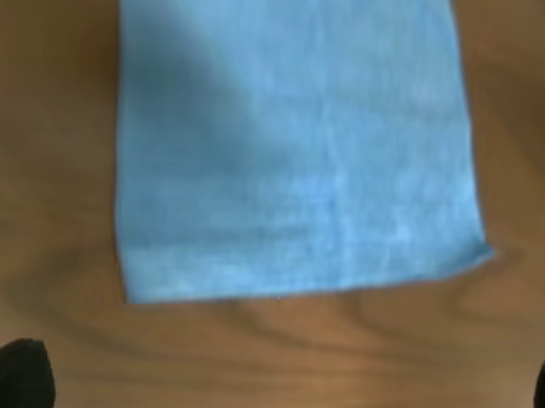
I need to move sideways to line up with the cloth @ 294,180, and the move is 0.3 centimeters to the right.
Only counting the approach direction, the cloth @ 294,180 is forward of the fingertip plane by 26.6 centimeters.
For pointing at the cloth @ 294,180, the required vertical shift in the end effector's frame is down.
